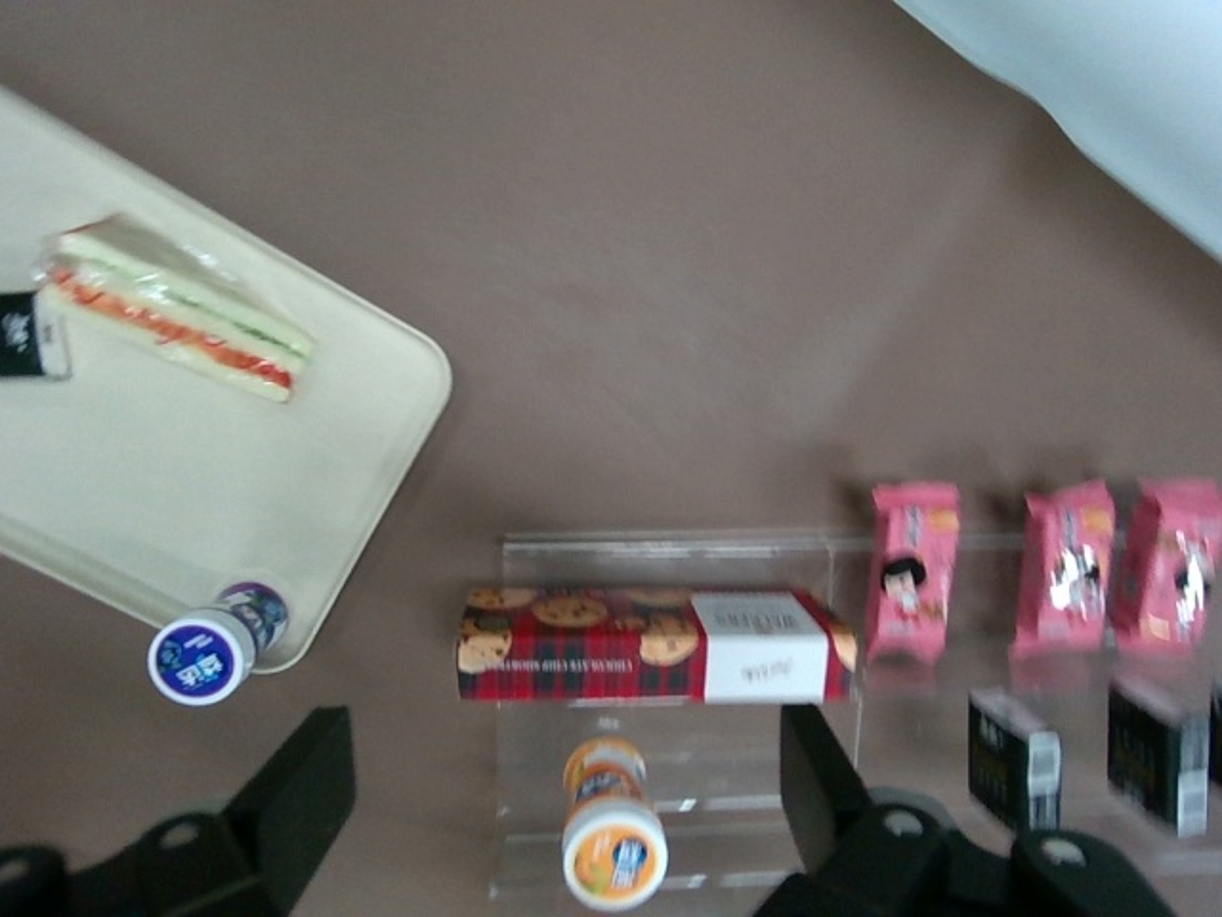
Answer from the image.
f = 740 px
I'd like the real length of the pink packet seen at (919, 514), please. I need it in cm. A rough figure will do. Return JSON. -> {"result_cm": 11}
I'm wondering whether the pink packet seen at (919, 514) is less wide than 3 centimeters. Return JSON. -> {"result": false}
